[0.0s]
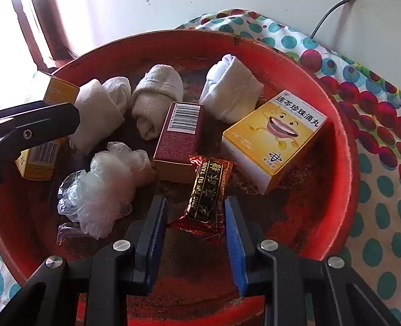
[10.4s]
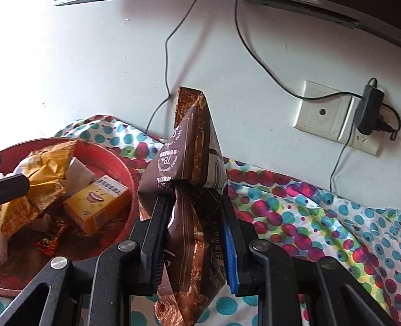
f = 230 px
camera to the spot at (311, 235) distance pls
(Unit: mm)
316 mm.
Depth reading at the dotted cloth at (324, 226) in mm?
329 mm.
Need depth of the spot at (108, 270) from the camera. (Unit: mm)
64 mm.
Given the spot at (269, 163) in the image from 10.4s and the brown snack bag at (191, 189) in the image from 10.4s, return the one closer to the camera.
The brown snack bag at (191, 189) in the image from 10.4s.
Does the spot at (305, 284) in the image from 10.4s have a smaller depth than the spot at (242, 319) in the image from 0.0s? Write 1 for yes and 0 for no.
1
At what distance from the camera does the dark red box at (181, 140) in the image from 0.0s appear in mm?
166 mm.
